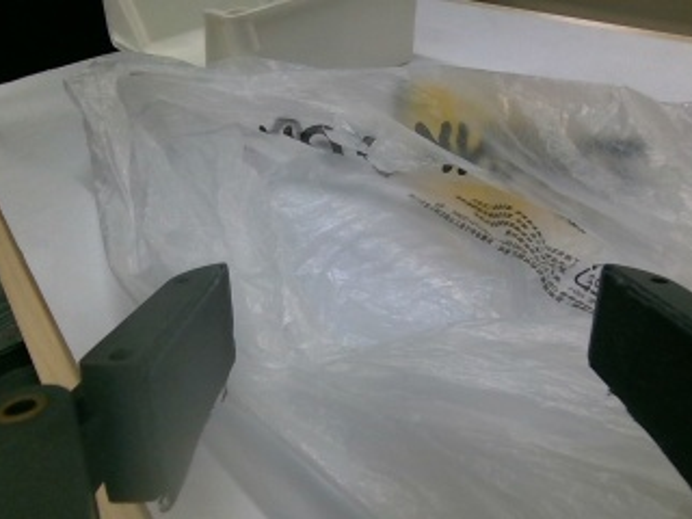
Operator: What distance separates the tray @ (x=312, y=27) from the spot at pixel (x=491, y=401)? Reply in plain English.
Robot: roughly 28.4 cm
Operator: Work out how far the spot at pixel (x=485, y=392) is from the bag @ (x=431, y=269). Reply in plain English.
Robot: ~6.6 cm
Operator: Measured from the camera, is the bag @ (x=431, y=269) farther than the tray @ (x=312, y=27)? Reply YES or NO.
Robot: NO
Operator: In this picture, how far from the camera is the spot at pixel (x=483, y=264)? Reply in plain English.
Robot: Maybe 21.5 cm.
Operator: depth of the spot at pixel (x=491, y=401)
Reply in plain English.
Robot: Its depth is about 16.8 cm.
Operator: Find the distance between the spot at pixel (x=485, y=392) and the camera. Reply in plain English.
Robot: It's 17.1 cm away.
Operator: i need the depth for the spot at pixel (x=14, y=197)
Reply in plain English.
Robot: The spot at pixel (x=14, y=197) sits about 32.2 cm away.
